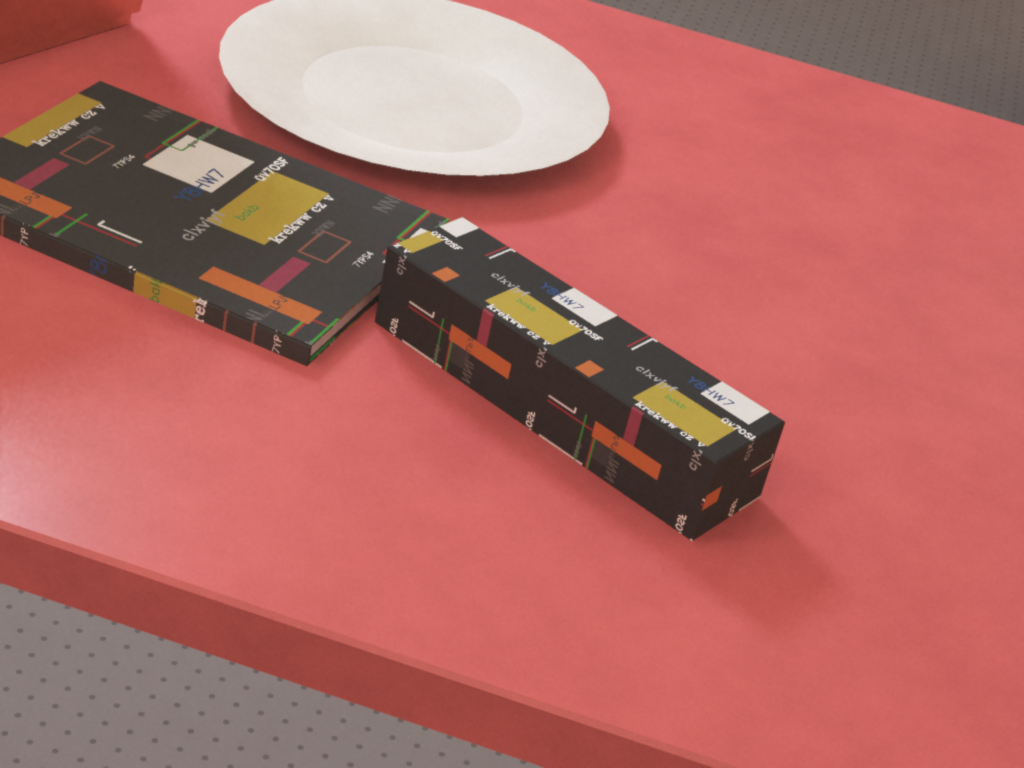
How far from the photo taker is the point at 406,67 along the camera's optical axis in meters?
1.013

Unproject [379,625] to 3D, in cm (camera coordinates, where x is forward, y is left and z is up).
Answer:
(65.7, 4.7, -8.5)

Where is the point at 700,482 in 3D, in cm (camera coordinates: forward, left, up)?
(71.4, -7.2, -3.8)

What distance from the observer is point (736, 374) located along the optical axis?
0.832 meters

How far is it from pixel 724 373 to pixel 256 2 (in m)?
0.391

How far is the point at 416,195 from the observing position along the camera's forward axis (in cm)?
91.0

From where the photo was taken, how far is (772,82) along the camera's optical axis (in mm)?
1096

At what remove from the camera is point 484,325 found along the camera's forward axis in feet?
2.510

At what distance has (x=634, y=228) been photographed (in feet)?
3.028

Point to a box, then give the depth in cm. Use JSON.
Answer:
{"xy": [579, 376], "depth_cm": 73.8}

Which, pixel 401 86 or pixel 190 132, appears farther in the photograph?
pixel 401 86

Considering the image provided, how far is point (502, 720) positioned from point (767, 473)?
0.169 meters

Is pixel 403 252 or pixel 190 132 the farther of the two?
pixel 190 132

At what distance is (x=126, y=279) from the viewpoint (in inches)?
31.29

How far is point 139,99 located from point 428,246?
20.7 centimetres

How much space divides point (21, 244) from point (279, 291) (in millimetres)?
116

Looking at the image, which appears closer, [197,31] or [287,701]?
[197,31]

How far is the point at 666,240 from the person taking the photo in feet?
3.015
